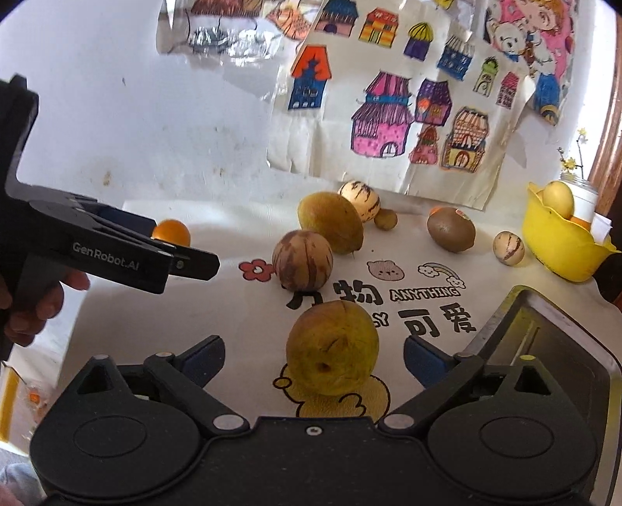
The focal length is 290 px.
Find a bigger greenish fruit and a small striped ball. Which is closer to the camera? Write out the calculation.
Bigger greenish fruit: at (330, 222), depth ≈ 25.8 cm
Small striped ball: at (508, 248), depth ≈ 32.7 cm
Comparison: 25.8 < 32.7
Closer: bigger greenish fruit
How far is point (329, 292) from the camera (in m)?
0.24
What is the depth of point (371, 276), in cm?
26.8
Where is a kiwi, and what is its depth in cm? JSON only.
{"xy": [451, 228], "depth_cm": 31.8}
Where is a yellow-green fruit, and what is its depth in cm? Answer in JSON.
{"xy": [332, 348], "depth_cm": 13.4}
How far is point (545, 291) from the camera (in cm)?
30.8
